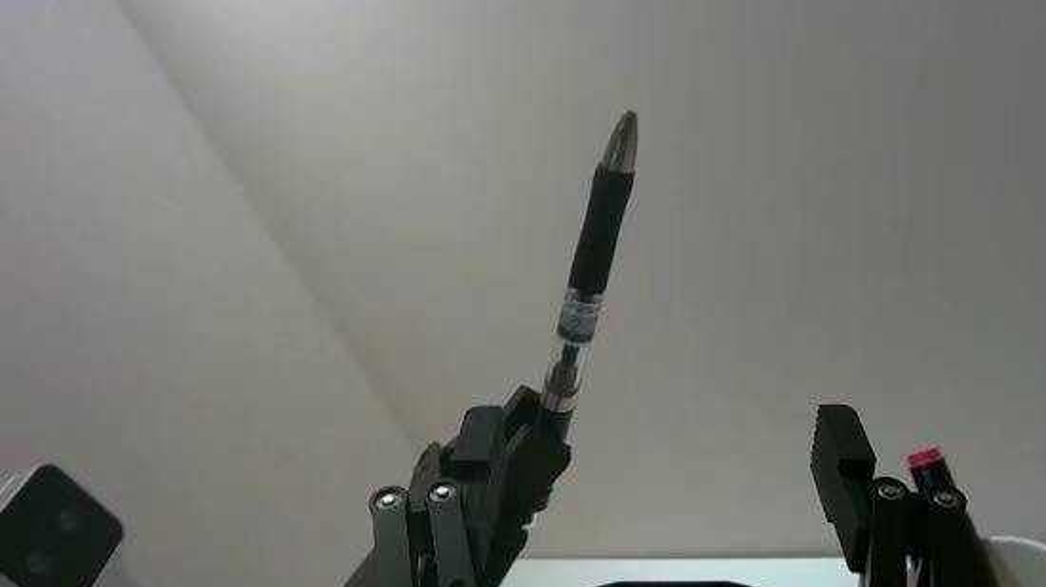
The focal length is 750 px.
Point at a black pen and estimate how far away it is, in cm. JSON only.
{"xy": [615, 171], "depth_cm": 20.8}
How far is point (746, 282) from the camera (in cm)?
48.9
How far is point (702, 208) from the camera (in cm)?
48.5
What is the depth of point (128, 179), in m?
0.866
